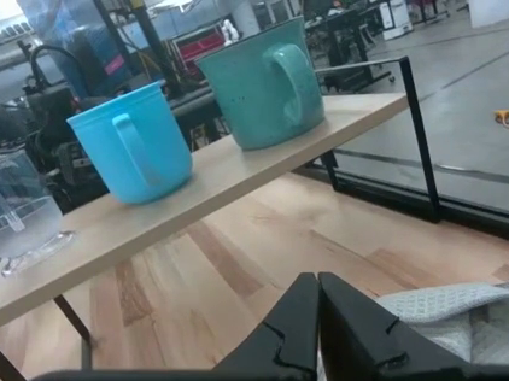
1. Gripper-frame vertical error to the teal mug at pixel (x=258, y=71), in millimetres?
The TCP, moving up or down in gripper coordinates to center on the teal mug at pixel (x=258, y=71), needs to go 56 millimetres up.
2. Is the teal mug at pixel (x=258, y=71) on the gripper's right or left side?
left
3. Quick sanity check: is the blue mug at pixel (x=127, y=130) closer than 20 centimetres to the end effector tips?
no
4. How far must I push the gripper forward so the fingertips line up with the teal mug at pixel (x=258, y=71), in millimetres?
Approx. 266 millimetres.
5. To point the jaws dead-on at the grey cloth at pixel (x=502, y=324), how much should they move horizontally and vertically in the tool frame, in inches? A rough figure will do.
It's 5 inches to the right and 4 inches down in the gripper's frame.
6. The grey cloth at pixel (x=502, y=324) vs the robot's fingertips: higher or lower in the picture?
The grey cloth at pixel (x=502, y=324) is lower in the picture.
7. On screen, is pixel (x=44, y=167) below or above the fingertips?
In the image, pixel (x=44, y=167) is above the fingertips.
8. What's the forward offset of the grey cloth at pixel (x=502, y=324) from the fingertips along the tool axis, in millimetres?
Roughly 121 millimetres ahead of the tips.
